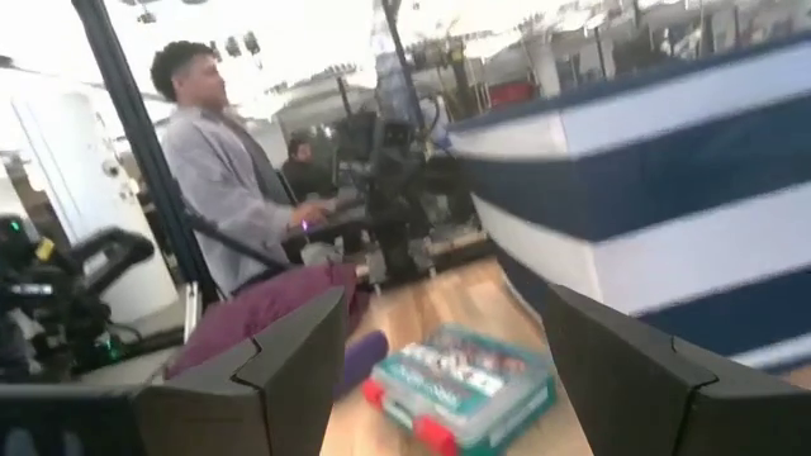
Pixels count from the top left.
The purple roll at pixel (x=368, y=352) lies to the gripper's left.
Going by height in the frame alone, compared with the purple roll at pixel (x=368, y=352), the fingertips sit higher.
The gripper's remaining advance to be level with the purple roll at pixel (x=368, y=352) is 31 cm.
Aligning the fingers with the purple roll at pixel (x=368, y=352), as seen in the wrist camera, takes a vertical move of 26 cm down.
